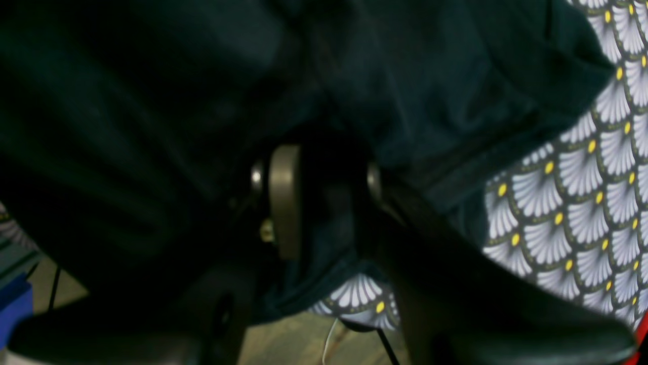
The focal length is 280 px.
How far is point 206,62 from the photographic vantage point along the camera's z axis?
0.10 metres

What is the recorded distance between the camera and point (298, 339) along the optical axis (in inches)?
38.54

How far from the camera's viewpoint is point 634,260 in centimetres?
16.2

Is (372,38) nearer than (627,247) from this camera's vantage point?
Yes

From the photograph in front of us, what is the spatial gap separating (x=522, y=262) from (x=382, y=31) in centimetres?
14.1

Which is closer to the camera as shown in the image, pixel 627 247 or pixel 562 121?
pixel 562 121

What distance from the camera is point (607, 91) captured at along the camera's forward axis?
13.6cm

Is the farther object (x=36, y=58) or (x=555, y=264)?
(x=555, y=264)

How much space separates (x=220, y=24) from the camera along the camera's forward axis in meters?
0.10

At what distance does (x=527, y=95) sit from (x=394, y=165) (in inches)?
2.26

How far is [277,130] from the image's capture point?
10.6 cm

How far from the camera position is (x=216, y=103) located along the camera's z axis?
0.11 metres

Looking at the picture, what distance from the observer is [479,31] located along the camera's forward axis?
10.2 centimetres

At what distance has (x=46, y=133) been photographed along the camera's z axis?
0.10 meters

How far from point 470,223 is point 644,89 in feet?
0.38

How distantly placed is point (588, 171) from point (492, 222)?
58 millimetres

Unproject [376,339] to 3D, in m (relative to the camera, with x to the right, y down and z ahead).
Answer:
(0.194, 0.582, 1.028)

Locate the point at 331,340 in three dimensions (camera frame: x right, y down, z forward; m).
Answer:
(0.026, 0.568, 1.001)

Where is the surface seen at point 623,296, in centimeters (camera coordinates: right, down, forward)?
(18.4, 7.0, 16.7)

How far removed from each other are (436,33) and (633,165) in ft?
0.47

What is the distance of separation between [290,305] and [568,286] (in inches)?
6.32
